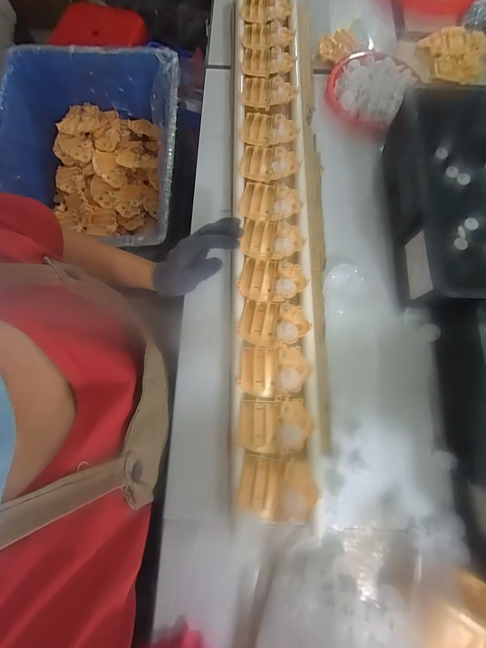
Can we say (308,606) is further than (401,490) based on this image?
No

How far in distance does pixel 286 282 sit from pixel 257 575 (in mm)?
387

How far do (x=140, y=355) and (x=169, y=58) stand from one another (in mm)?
801

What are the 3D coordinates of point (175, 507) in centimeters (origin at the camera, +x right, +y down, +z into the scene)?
(-9.4, 24.9, 37.6)

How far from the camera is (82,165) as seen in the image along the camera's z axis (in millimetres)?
723

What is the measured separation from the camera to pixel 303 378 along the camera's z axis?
38.8 centimetres

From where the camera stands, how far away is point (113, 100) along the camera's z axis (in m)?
0.75

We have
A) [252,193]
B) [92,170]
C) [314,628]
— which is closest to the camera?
[314,628]

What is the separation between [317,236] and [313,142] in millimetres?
201

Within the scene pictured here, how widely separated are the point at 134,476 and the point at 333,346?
0.34 meters

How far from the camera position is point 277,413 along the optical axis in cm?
37.3

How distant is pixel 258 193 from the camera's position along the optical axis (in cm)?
46.0

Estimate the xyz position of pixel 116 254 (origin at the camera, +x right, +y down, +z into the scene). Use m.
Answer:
(-0.199, -0.109, 0.411)

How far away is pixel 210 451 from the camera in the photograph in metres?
0.38

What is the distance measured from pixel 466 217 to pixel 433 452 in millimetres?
395

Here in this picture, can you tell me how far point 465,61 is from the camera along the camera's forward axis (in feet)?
1.90

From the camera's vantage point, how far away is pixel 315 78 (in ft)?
1.82

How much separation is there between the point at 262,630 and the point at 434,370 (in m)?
0.41

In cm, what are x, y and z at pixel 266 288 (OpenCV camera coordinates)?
(3.4, -5.6, 41.9)

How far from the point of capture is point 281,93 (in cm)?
49.4

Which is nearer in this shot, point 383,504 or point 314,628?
point 314,628

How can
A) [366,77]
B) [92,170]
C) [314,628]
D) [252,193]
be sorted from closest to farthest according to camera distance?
[314,628] → [252,193] → [366,77] → [92,170]

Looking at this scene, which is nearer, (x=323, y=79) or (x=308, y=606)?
(x=308, y=606)
